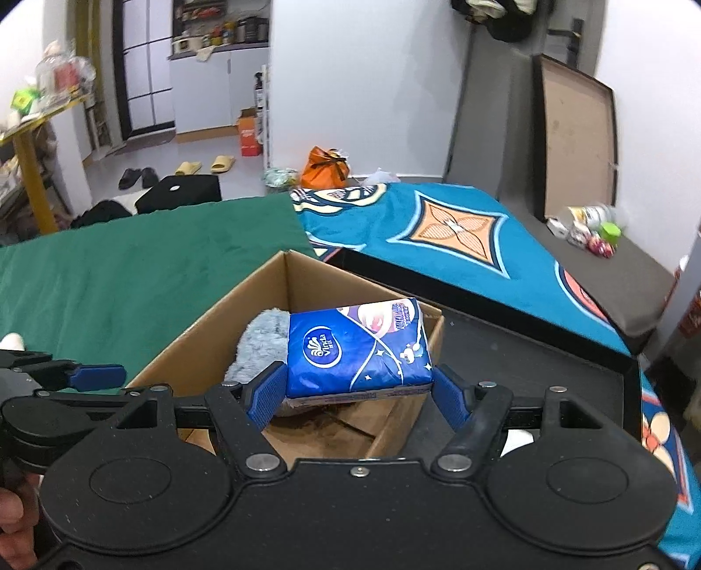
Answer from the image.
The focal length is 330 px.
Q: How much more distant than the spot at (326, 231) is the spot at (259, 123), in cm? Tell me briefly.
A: Looks like 124.9 cm.
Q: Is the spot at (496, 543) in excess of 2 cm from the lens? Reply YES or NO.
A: YES
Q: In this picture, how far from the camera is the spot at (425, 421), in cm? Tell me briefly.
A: Close to 27.2 cm.
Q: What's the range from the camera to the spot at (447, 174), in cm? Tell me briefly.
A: The depth is 164.6 cm.
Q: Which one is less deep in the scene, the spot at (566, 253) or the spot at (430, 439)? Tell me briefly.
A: Pretty sure it's the spot at (430, 439).
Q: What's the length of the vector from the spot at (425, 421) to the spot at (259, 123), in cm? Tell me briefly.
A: Estimated: 197.1 cm.
